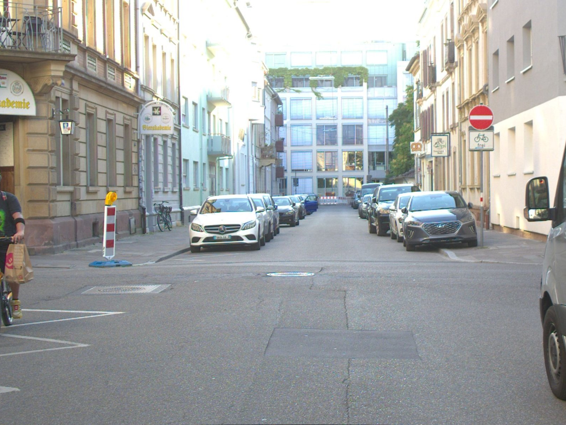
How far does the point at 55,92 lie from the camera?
27.5m

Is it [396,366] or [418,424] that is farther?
[396,366]

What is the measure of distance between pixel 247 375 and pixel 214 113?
52.8 m

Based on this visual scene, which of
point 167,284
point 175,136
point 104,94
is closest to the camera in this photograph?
point 167,284

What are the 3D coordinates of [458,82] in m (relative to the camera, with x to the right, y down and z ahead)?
(8.32, -6.11, 57.32)

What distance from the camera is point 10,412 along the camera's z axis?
27.1 ft

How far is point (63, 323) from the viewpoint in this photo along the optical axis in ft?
44.8

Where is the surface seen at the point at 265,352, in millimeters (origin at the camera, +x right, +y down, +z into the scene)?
(-158, 1258, 11011)

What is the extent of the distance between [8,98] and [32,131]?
1.08 m

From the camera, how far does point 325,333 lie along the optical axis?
12.3 meters

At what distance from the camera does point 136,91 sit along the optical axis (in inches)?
1456

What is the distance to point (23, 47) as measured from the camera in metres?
27.6

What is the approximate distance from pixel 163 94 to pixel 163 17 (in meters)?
2.73

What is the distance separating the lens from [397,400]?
338 inches

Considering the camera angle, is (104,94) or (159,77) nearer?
(104,94)

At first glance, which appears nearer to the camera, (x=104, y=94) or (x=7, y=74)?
(x=7, y=74)

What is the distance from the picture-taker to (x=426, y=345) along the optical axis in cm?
1152

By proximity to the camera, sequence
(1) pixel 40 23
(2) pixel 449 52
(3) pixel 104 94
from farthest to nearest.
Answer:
(2) pixel 449 52, (3) pixel 104 94, (1) pixel 40 23

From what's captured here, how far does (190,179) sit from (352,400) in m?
43.3

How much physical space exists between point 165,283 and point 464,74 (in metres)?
35.5

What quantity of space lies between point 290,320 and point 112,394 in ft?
15.2

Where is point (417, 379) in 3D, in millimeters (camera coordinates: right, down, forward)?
(1070, 1316, 9655)

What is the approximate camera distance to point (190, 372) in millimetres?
9704
